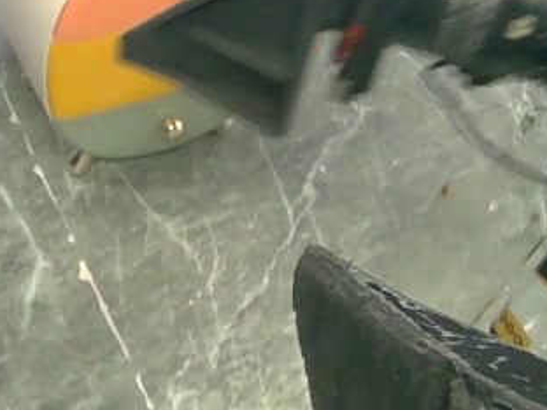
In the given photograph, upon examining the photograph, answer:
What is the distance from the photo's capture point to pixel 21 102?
28.76 inches

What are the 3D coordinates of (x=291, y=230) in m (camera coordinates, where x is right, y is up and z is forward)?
(0.013, -0.022, 0.706)

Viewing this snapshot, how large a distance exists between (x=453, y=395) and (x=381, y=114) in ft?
2.480

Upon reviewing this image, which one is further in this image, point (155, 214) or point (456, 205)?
point (456, 205)

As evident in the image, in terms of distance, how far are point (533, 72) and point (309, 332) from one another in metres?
0.192

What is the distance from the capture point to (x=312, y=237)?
2.323 feet

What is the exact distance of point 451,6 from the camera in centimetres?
28.3

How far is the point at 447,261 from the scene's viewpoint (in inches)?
28.55

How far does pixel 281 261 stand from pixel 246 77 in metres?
0.402

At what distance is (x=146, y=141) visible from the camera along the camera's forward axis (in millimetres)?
677

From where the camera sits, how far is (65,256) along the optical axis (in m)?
0.631

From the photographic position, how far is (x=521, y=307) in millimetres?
600

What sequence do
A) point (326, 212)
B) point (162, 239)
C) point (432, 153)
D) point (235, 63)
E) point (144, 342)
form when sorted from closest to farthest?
1. point (235, 63)
2. point (144, 342)
3. point (162, 239)
4. point (326, 212)
5. point (432, 153)

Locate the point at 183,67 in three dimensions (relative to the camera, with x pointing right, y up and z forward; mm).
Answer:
(-36, 55, 299)

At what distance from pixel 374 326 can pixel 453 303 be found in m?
0.601

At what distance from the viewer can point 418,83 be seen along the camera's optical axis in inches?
34.68

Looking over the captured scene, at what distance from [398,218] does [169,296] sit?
9.40 inches

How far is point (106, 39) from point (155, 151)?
0.510 ft

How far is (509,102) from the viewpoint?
892 millimetres

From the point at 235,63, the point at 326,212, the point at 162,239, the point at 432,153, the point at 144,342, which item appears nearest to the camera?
the point at 235,63

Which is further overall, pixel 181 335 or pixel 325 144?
pixel 325 144

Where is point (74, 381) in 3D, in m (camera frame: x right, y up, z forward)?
(-0.150, -0.134, 0.563)
